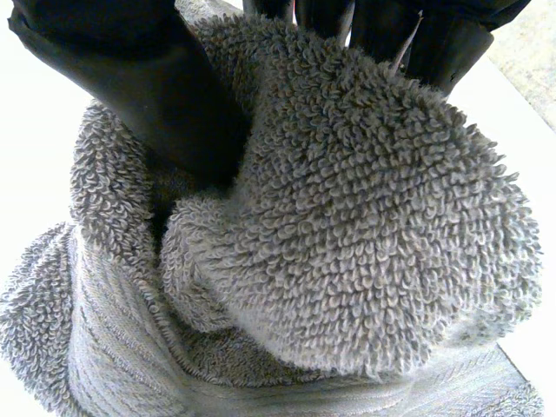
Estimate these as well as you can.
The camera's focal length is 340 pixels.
From where this photo was taken, how far away is the point at (529, 176)?
(1) 16.7 centimeters
(2) 23.7 centimeters
(3) 47.7 centimeters
(4) 33.6 centimeters
3
In terms of distance to the camera, which is greater: the point at (543, 153) or the point at (29, 135)?
(1) the point at (29, 135)
(2) the point at (543, 153)
2
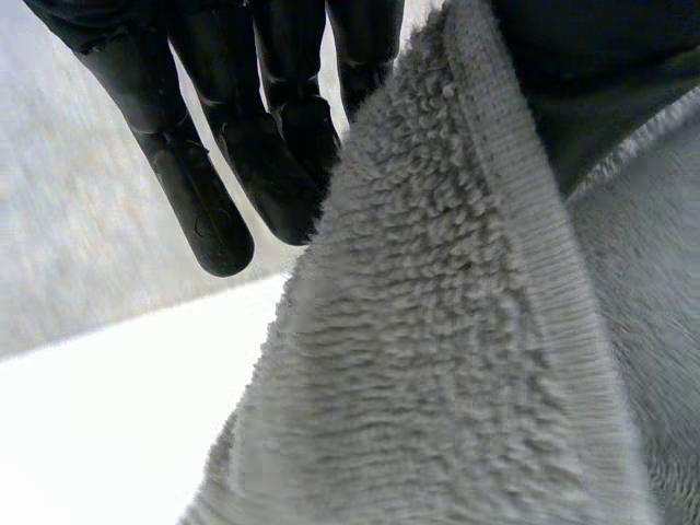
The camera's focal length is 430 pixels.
From where this photo was taken, how far away is the point at (20, 222)?
(1) 50.0 centimeters
(2) 102.3 centimeters
1
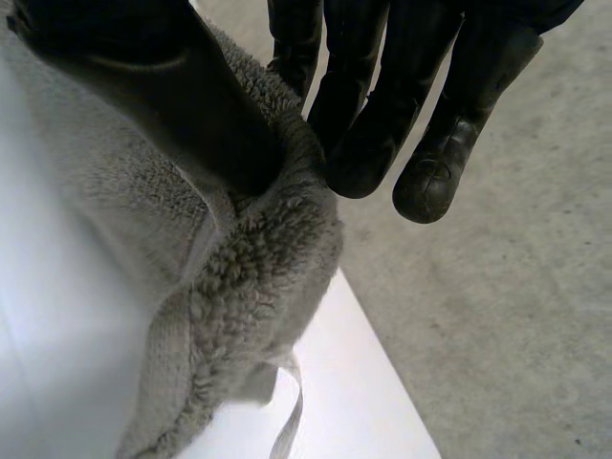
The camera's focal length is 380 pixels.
From where this photo was taken, how far away is the point at (529, 253)?
(1) 81.9 centimeters
(2) 57.7 centimeters
2
